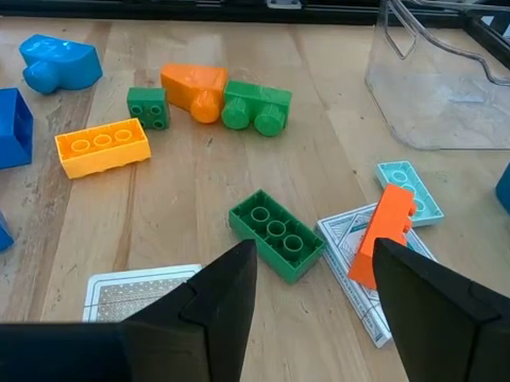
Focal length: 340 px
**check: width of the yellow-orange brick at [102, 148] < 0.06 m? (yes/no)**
Yes

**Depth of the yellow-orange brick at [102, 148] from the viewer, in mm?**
266 mm

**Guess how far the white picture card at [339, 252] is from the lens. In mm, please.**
233 mm

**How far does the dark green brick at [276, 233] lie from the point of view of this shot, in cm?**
24.1 cm

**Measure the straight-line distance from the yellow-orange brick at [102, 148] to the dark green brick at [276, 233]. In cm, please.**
15.3 cm

